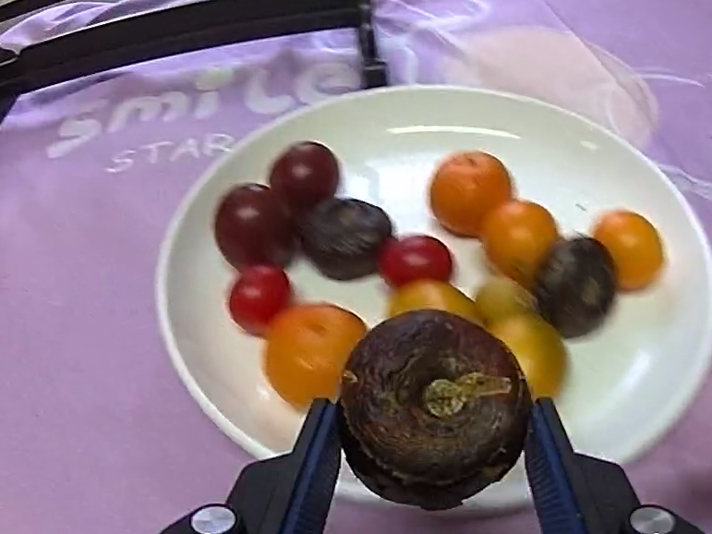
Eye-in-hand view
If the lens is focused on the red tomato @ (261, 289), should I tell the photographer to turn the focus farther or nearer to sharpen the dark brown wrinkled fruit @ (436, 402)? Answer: nearer
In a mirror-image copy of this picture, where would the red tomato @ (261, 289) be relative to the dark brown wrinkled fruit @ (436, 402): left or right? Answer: right
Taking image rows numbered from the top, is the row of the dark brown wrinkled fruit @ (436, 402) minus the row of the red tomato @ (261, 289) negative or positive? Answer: positive
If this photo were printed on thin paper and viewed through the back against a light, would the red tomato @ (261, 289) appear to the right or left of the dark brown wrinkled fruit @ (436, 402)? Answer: right
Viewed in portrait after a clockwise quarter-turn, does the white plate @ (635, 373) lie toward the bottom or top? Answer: bottom
